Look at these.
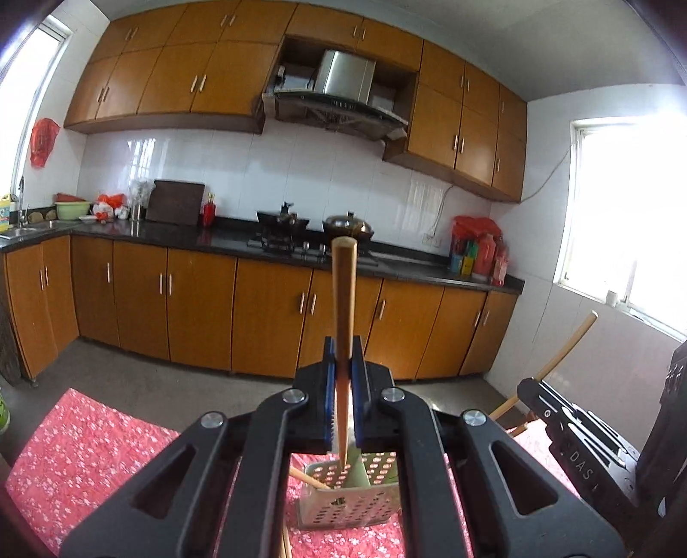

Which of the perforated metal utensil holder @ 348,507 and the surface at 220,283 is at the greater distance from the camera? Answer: the surface at 220,283
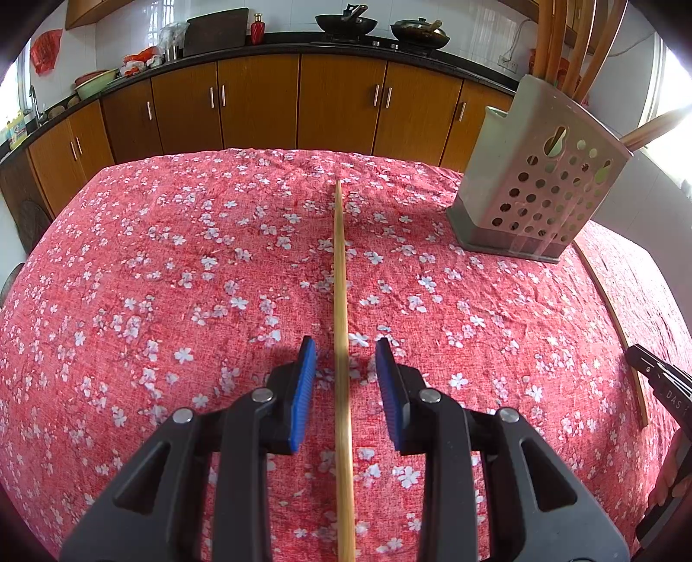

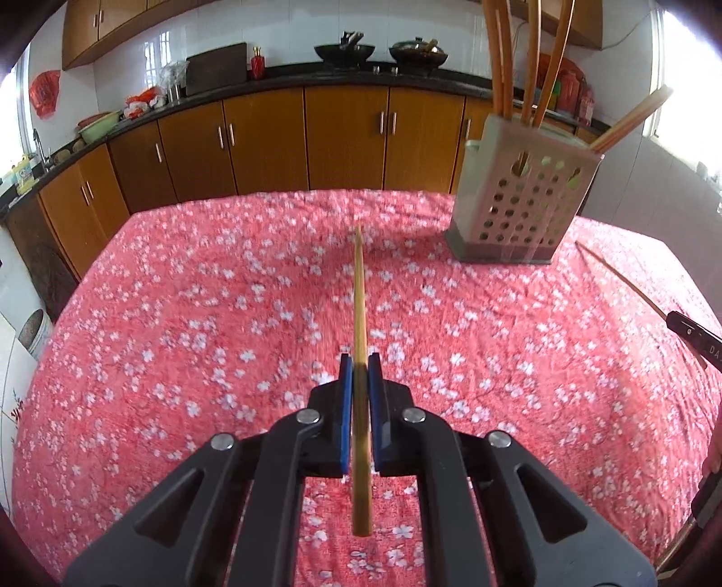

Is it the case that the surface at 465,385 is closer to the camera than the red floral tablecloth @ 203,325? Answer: yes
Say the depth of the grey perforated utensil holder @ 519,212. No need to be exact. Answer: 0.2 m
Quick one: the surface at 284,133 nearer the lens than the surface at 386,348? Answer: no
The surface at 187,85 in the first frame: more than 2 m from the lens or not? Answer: no
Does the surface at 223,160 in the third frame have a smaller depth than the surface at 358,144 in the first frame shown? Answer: yes
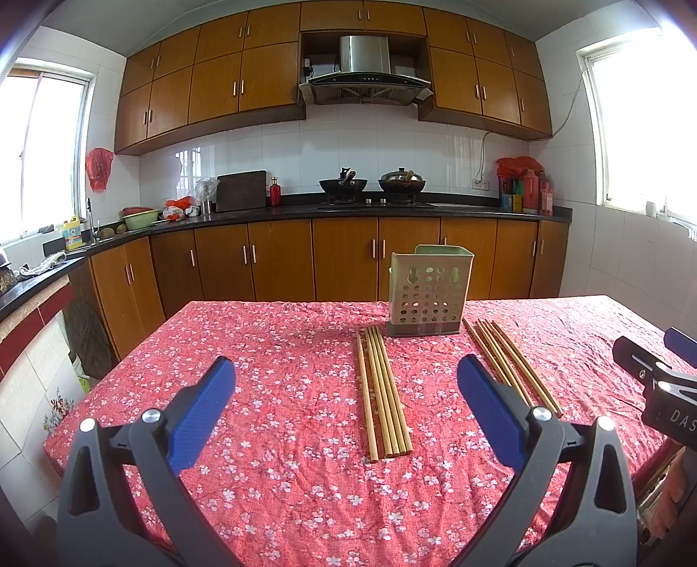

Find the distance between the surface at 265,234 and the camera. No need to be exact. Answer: 1.5 m
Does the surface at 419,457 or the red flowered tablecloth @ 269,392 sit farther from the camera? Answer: the red flowered tablecloth @ 269,392
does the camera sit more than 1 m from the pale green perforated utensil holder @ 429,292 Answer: no
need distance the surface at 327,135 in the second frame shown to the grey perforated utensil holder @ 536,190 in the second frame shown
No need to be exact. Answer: 1.2 m
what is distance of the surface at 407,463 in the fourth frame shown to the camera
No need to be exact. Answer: 0.2 m
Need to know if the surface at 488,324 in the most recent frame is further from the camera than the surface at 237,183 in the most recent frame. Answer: no
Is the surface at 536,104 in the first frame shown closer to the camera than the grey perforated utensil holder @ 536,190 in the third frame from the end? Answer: no
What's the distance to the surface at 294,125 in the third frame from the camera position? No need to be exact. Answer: 1.1 m
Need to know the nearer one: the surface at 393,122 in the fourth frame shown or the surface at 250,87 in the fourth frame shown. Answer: the surface at 250,87 in the fourth frame shown
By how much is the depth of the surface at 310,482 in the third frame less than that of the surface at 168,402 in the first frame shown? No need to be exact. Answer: 0.9 m
